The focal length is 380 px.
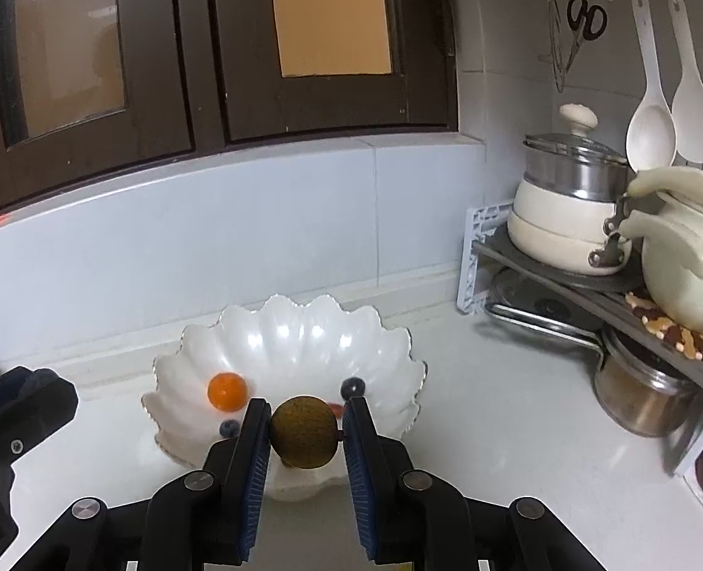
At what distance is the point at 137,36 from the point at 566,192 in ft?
1.792

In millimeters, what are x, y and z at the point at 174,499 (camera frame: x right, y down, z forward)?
(-36, 45, 64)

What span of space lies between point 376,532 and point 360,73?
0.553 metres

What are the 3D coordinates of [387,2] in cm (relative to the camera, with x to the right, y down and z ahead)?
(6.8, -42.7, 45.7)

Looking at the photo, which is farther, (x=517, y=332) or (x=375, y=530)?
(x=517, y=332)

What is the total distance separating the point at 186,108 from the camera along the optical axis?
41.6 cm

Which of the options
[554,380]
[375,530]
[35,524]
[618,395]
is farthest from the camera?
[554,380]

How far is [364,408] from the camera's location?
112 millimetres

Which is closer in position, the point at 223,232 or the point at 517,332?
the point at 223,232

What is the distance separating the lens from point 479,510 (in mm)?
68

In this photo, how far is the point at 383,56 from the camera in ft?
1.628

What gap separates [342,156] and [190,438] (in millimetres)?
367

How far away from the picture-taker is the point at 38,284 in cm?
35.9

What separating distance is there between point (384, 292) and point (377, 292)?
10mm

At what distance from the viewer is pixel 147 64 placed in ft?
1.205

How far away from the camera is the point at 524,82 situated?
0.498 m

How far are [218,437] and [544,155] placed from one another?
1.564ft

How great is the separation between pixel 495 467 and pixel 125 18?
666mm

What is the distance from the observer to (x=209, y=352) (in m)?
0.434

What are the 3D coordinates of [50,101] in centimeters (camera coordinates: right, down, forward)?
(-38.4, -25.4, 33.9)

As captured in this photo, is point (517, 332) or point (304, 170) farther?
point (517, 332)

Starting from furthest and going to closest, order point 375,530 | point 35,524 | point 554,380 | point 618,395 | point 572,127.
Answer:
point 554,380 > point 572,127 > point 618,395 > point 35,524 > point 375,530

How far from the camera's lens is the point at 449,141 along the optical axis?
520 mm
